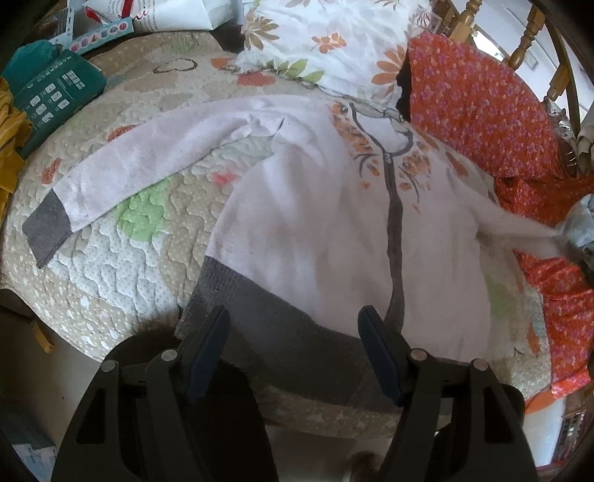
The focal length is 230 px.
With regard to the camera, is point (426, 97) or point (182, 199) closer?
point (182, 199)

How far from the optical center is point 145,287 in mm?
165

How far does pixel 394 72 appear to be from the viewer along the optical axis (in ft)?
1.266

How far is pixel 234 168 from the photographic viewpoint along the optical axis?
0.249 metres

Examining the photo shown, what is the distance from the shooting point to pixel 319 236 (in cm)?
23.0

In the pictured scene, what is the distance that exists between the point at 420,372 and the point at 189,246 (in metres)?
0.190

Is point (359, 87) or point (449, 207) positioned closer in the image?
point (449, 207)

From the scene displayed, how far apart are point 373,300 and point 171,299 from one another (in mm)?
185

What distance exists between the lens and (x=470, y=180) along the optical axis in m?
0.455

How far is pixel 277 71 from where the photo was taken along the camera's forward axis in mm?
412

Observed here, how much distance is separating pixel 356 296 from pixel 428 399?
0.526ft

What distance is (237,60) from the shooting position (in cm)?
38.2

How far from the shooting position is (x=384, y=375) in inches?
2.87

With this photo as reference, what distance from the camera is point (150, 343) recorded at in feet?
0.495

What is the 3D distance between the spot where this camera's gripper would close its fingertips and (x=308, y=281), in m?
0.074

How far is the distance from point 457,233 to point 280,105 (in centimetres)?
37.9

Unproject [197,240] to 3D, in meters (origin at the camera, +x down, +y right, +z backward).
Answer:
(-0.007, -0.087, -0.191)

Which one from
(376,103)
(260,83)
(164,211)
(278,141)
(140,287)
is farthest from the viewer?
(376,103)

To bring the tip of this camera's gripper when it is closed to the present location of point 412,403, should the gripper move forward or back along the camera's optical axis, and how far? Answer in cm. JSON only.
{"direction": "back", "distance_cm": 8.2}

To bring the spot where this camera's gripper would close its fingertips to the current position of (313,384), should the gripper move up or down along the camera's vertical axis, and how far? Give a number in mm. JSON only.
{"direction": "down", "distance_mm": 84}

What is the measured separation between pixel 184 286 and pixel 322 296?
11.9 centimetres

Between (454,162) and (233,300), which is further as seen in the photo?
(454,162)

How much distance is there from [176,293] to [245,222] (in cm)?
9.2

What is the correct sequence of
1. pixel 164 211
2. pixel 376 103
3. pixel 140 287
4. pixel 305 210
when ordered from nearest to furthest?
pixel 140 287, pixel 164 211, pixel 305 210, pixel 376 103

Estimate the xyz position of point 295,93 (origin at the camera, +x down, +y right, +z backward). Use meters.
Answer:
(-0.320, 0.003, -0.394)

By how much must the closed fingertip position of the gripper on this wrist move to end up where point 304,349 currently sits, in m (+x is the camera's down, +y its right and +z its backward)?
(0.050, 0.009, -0.048)

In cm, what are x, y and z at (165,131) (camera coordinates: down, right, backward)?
(-15.7, -17.4, -24.1)
